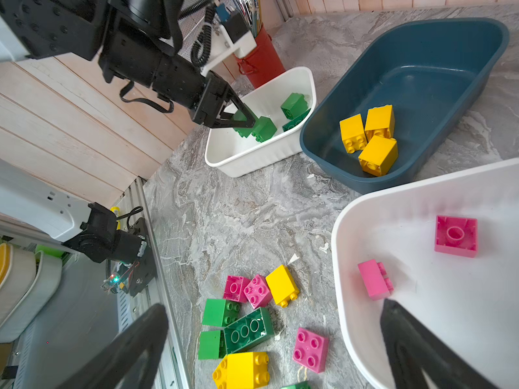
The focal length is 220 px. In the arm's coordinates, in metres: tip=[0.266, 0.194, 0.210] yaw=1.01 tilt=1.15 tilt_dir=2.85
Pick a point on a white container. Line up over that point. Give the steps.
White container: pixel (507, 305)
Spot straight below the gripper: (345, 332)
Offset right in the image ≈ 0.130 m
Offset up in the image ≈ 0.017 m
Image right, in the arm's axes = (cos(yaw), sin(yaw)) = (cos(1.01), sin(1.01)) = (0.532, 0.847)
Image up, in the arm's axes = (-sin(yaw), cos(yaw)) = (-0.847, 0.532)
Move = offset right · image right + offset up · image up = 0.130 · (0.532, 0.847) + 0.017 · (-0.847, 0.532) = (0.055, 0.119) m
Target = tip + move = (0.266, 0.194) + (0.055, 0.119) = (0.321, 0.313) m
Length of the move = √(0.055² + 0.119²) = 0.131 m
Lined up to begin with (within 0.02 m)? 0.131 ≥ 0.02, so no
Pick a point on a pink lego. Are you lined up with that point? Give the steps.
Pink lego: pixel (457, 230)
Spot straight below the gripper: (345, 332)
Offset right in the image ≈ 0.118 m
Offset up in the image ≈ 0.079 m
Image right, in the arm's axes = (cos(yaw), sin(yaw)) = (cos(1.01), sin(1.01)) = (0.532, 0.847)
Image up, in the arm's axes = (-sin(yaw), cos(yaw)) = (-0.847, 0.532)
Move = offset right · image right + offset up · image up = 0.118 · (0.532, 0.847) + 0.079 · (-0.847, 0.532) = (-0.004, 0.142) m
Target = tip + move = (0.266, 0.194) + (-0.004, 0.142) = (0.262, 0.336) m
Length of the move = √((-0.004)² + 0.142²) = 0.142 m
Lined up (within 0.02 m)? 0.142 ≥ 0.02, so no
